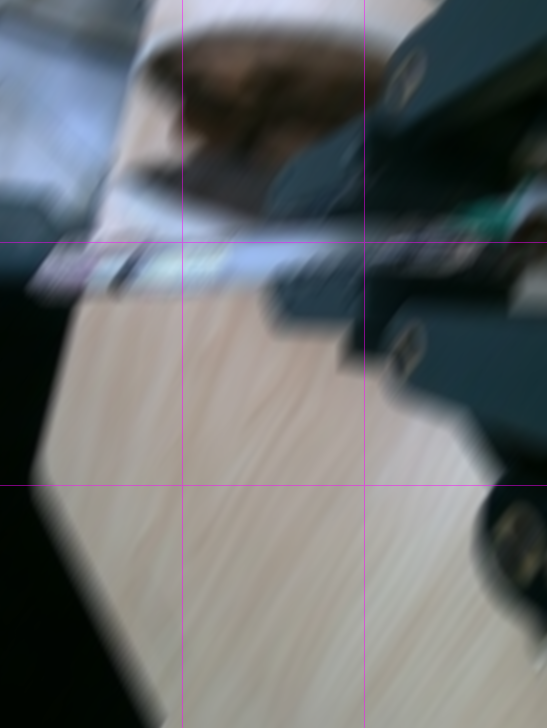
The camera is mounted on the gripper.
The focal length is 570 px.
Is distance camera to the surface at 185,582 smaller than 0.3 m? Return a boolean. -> False
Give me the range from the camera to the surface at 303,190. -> ~0.085 m
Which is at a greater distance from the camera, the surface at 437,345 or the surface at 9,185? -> The surface at 9,185
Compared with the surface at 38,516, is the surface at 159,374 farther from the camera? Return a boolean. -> False
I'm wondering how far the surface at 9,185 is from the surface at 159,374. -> ~2.321 m
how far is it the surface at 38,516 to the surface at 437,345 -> ~1.353 m
